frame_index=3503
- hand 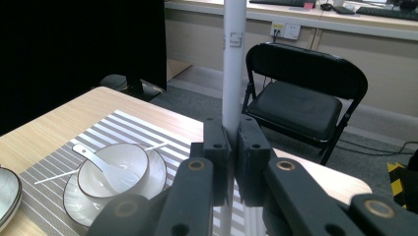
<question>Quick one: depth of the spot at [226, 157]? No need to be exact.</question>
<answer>The distance between the lens and the spot at [226, 157] is 8 cm.</answer>
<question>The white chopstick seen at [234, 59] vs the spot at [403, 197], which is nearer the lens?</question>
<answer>Between the white chopstick seen at [234, 59] and the spot at [403, 197], the one that comes first in depth is the white chopstick seen at [234, 59].</answer>
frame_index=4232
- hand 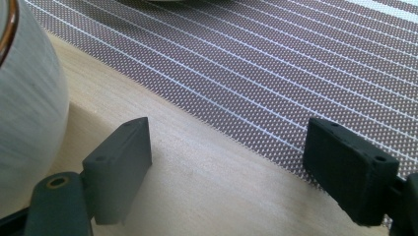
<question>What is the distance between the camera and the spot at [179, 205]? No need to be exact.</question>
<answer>In camera coordinates, the spot at [179, 205] has a depth of 9 cm.</answer>
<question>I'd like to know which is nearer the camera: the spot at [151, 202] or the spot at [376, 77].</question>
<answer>Weighing the spot at [151, 202] against the spot at [376, 77] for camera distance, the nearer is the spot at [151, 202].</answer>
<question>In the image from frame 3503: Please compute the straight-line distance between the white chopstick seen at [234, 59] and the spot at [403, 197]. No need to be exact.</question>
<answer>The white chopstick seen at [234, 59] and the spot at [403, 197] are 145 cm apart.</answer>
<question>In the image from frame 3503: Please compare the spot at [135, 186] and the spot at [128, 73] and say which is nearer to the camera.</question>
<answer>Of the spot at [135, 186] and the spot at [128, 73], the one in front from the camera's view is the spot at [135, 186].</answer>
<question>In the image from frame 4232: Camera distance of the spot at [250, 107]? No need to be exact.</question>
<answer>The range from the camera to the spot at [250, 107] is 12 cm.</answer>
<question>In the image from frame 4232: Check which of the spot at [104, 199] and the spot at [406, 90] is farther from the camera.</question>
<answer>Of the spot at [104, 199] and the spot at [406, 90], the more distant from the viewpoint is the spot at [406, 90].</answer>
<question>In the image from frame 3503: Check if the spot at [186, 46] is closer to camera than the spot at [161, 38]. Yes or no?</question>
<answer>No.</answer>
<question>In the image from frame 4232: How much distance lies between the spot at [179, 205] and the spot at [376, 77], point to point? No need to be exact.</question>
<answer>The Euclidean distance from the spot at [179, 205] to the spot at [376, 77] measures 14 cm.</answer>
